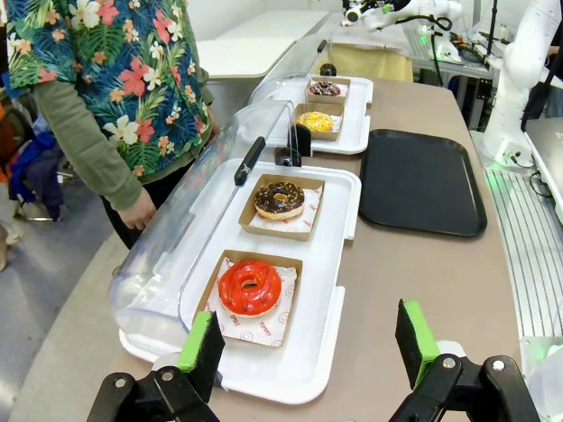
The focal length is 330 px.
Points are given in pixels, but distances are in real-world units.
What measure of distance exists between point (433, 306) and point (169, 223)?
0.395 m

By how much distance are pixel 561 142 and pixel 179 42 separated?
125.4cm

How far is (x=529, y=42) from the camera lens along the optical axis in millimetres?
602

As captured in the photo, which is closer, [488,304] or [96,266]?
[488,304]

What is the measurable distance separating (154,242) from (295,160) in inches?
14.88

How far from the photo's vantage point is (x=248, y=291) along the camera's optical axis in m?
0.453

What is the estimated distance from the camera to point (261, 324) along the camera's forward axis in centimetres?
44.7

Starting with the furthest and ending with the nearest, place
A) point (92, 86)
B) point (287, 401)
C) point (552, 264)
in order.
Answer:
point (552, 264)
point (92, 86)
point (287, 401)

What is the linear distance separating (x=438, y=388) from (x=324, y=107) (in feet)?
2.939

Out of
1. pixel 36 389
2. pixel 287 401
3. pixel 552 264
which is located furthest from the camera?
pixel 36 389

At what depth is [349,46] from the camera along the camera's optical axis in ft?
5.212

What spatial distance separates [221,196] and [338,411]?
30.6 cm

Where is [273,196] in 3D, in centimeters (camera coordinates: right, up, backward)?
(-1.4, 2.8, -60.6)

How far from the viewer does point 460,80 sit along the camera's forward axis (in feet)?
6.355

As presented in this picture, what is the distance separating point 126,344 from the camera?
0.404 m

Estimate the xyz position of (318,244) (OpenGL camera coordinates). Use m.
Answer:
(0.063, -0.057, -0.551)

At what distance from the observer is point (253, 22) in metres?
2.163

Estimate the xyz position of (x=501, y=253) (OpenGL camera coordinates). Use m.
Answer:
(0.401, -0.077, -0.501)

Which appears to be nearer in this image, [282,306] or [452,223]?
[282,306]

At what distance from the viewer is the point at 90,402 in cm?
107.7

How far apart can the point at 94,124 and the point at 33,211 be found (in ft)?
6.953

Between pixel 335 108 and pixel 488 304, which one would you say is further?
pixel 335 108

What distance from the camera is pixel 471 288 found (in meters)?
0.462
